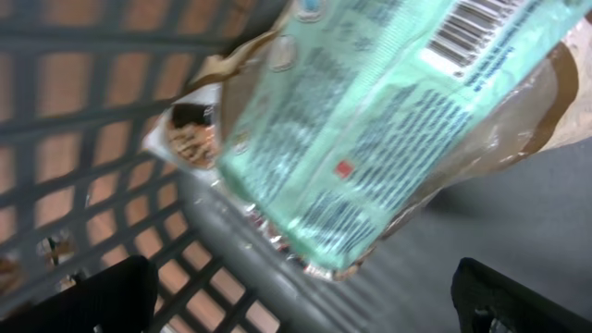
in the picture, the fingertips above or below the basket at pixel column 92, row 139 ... Below
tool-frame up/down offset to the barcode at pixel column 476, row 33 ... Up 2.7 inches
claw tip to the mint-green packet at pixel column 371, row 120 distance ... 2.2 inches
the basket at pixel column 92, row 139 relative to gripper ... Left 3.5 inches / up 1.0 inches / forward 2.0 inches
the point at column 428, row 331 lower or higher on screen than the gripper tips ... Lower
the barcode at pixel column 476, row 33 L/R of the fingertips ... Right
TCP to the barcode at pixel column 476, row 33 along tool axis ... 0.8 inches
